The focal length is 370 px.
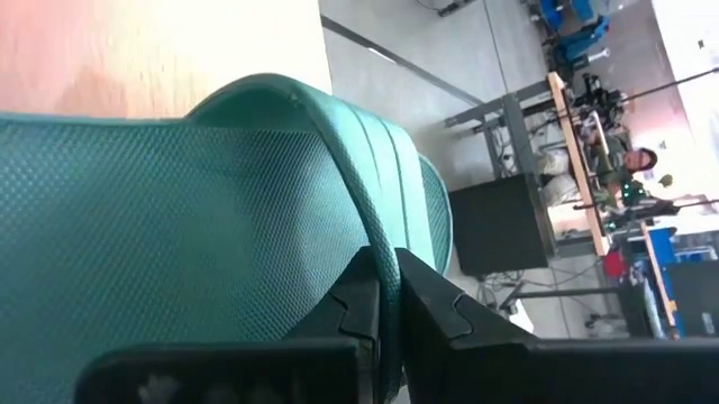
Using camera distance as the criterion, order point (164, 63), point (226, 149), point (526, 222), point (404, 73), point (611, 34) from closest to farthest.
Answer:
point (226, 149) < point (164, 63) < point (526, 222) < point (404, 73) < point (611, 34)

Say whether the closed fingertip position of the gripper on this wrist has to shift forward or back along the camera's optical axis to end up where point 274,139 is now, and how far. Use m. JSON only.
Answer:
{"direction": "forward", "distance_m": 0.022}

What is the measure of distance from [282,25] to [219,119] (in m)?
0.112

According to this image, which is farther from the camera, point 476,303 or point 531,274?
point 531,274

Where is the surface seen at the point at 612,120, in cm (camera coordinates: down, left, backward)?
(-57.0, -183.5, -261.8)

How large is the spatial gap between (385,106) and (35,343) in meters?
2.284

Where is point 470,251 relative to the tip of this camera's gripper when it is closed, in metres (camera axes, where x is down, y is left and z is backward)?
(0.342, -0.762, -2.421)

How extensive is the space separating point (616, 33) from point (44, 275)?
19.214ft

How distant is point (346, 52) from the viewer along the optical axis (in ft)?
6.768

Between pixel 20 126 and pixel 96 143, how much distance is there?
0.053 feet

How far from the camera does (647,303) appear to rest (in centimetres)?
234.0

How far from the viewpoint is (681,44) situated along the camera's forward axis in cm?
404.1

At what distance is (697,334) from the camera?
2199mm

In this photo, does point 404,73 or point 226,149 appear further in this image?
point 404,73

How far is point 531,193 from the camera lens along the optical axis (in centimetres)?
229.5

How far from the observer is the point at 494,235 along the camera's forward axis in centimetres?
241.7

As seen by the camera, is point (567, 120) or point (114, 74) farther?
point (567, 120)

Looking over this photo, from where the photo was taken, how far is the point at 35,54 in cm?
11.4

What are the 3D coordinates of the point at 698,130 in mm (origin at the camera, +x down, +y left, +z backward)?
(-711, -3510, -3748)

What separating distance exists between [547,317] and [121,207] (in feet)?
13.135

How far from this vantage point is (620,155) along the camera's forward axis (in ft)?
8.208

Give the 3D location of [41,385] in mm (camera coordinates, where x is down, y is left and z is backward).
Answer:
(47, 79, -91)

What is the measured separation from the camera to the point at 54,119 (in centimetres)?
10.0

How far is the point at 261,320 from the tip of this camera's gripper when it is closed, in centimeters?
4.9

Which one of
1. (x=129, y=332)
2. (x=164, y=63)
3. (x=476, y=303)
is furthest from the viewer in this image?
(x=164, y=63)

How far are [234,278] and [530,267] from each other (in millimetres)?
2498

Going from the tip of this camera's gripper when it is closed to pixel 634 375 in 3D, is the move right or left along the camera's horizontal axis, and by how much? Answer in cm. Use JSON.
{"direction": "right", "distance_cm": 1.8}
